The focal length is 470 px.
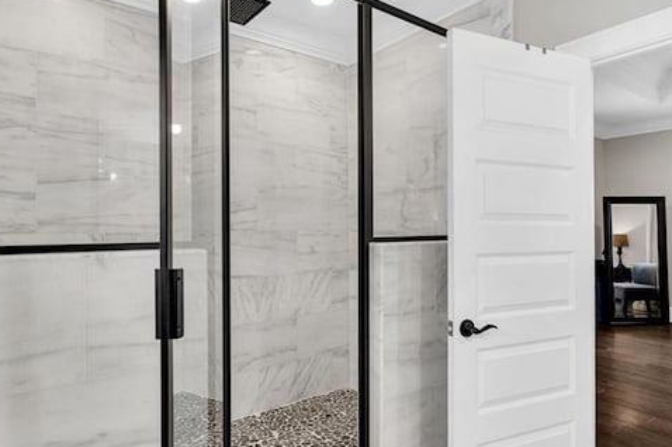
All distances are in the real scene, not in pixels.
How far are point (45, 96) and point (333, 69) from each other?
194 centimetres

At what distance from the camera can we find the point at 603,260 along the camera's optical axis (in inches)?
237

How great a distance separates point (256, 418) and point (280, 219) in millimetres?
1189

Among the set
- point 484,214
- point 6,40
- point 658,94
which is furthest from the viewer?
point 658,94

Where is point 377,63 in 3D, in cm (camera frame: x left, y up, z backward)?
(-18, 69, -206)

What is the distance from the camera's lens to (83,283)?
4.22 feet

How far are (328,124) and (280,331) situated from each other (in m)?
1.34

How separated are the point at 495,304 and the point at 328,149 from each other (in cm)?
165

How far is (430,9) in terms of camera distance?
8.68 ft

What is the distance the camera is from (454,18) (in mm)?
2584

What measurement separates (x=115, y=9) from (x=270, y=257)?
6.32 feet

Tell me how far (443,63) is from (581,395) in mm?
1606

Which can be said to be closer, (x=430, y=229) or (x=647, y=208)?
(x=430, y=229)

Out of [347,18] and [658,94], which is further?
[658,94]

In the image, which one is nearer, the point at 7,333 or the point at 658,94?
the point at 7,333

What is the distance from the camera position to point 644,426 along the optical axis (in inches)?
115

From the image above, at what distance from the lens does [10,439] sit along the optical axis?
119 cm

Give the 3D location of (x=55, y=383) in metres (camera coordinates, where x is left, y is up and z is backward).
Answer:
(0.78, -0.44, -1.25)

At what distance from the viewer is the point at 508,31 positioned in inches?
94.8

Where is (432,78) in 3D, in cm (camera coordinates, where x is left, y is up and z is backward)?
(-47, 71, -232)

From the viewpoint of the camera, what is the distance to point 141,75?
44.7 inches

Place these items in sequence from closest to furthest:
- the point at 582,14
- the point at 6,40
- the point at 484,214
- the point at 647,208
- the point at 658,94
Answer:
the point at 6,40 < the point at 484,214 < the point at 582,14 < the point at 658,94 < the point at 647,208

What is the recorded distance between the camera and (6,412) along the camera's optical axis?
1179 mm
